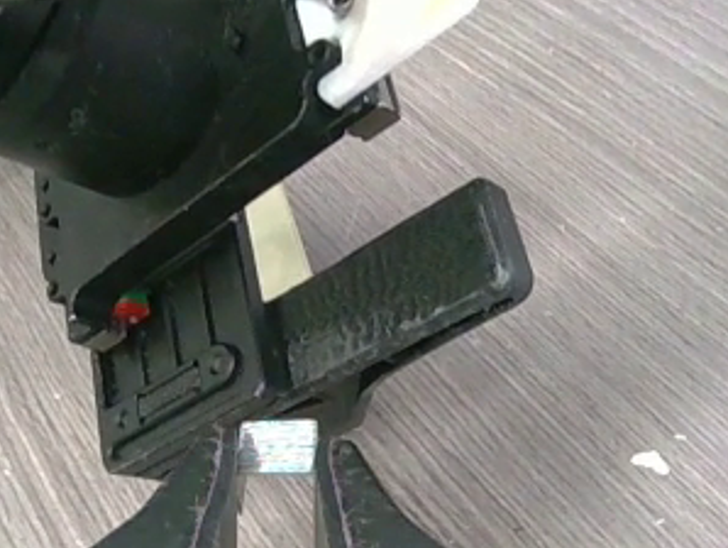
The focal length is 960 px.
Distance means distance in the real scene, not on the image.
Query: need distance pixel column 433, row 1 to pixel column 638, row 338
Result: 0.201m.
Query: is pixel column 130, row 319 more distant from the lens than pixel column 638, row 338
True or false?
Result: False.
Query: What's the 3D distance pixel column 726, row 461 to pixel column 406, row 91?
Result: 0.202m.
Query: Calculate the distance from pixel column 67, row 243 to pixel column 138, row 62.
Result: 0.053m.
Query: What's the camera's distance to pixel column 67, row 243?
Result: 0.203m.
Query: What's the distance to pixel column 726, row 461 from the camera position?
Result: 0.293m.
